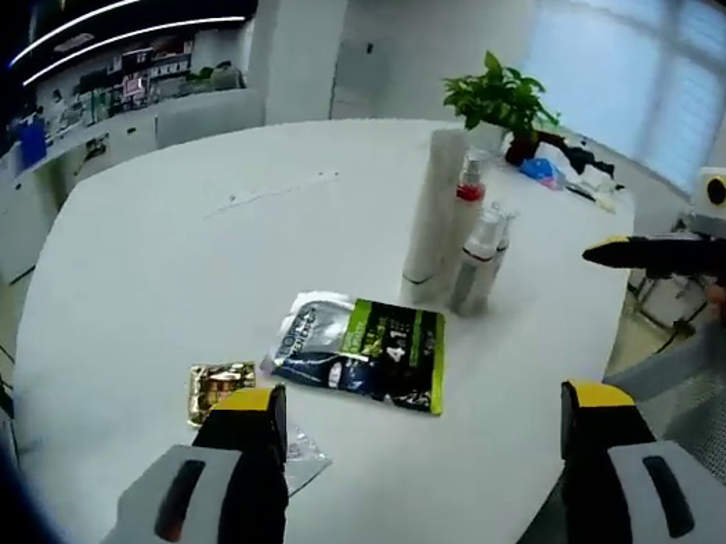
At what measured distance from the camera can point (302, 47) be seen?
2055mm

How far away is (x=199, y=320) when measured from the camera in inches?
10.81

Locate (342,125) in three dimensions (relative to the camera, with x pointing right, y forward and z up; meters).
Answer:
(-0.098, 1.027, 0.559)

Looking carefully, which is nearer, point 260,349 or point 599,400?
point 599,400

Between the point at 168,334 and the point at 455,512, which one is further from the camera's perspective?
the point at 168,334

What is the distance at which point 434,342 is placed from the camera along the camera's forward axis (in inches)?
10.82

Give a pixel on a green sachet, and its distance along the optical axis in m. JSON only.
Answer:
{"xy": [364, 348], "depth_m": 0.266}

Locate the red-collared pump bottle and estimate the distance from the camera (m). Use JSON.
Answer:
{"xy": [466, 206], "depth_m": 0.275}

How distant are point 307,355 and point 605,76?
2.388 meters

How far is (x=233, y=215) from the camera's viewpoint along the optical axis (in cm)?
44.1

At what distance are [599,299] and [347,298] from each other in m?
0.379

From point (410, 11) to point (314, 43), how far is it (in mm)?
981

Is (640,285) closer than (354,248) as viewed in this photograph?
No

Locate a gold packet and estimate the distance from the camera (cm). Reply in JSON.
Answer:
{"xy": [220, 388], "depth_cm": 22.0}

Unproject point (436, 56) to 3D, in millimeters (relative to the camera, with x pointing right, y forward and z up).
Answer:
(567, 2036, 1933)

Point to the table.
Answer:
(151,255)

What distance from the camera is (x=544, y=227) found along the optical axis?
513 mm

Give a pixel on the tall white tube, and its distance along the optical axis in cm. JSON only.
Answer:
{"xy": [432, 216], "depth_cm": 25.4}

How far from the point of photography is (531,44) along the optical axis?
4.696 feet

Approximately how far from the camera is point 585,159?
100.0cm

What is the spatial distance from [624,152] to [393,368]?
88.22 inches

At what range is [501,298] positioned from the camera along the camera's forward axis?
33.9 cm
